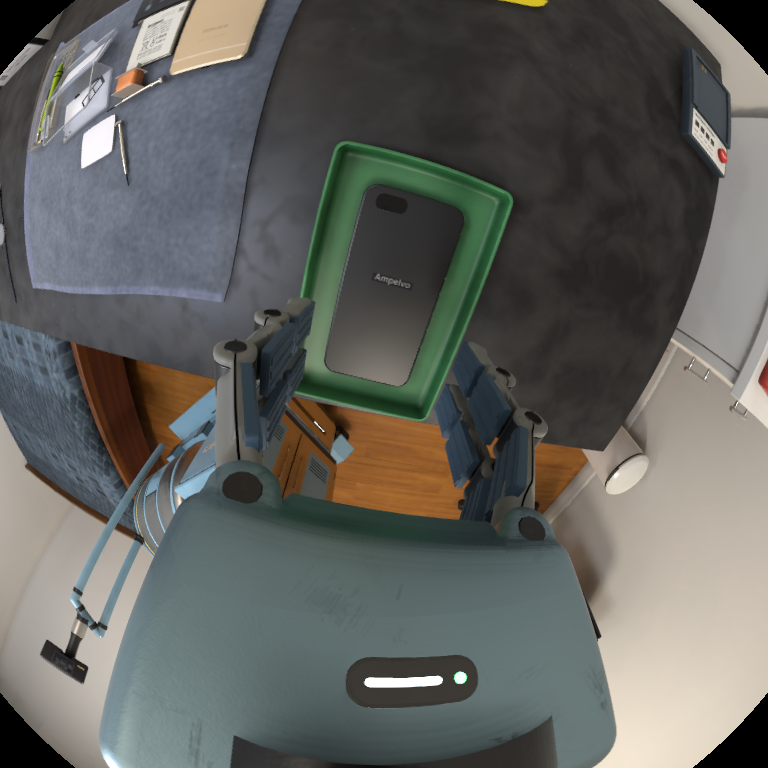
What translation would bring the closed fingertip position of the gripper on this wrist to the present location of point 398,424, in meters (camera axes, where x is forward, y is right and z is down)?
(1.103, 0.064, 0.177)

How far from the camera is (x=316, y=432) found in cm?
100.7

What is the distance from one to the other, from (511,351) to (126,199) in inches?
15.26

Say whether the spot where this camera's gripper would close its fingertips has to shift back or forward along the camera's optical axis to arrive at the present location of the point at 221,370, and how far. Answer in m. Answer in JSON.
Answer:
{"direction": "back", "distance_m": 0.066}

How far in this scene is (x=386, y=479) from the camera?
1.441 metres

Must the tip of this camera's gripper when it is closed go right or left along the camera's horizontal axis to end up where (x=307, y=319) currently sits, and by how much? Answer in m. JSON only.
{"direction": "left", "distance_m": 0.034}

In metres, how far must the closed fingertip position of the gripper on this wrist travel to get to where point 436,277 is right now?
0.099

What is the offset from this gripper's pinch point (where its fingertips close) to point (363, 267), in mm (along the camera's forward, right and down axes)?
(52, -12, -77)

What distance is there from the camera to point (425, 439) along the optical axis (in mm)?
1297

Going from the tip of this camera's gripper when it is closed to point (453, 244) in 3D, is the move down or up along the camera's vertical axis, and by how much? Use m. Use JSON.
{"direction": "up", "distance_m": 0.093}

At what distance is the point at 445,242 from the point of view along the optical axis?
0.623ft

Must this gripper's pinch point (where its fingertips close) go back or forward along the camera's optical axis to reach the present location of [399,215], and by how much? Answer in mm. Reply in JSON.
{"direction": "forward", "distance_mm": 32}

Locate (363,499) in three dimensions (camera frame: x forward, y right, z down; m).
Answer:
(1.534, -0.112, 0.630)

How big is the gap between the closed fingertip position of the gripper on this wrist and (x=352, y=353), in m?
0.093

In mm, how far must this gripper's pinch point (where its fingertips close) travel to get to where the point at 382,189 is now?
127

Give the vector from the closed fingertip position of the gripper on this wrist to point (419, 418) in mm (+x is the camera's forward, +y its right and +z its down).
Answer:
(111, 34, 36)

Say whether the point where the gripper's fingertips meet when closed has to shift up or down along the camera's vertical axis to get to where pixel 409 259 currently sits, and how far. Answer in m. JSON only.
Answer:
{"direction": "up", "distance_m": 0.082}

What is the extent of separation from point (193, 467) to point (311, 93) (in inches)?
31.63

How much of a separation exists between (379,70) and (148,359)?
34.5 cm

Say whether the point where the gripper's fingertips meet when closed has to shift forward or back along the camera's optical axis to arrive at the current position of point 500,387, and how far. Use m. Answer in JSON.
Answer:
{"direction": "back", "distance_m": 0.032}
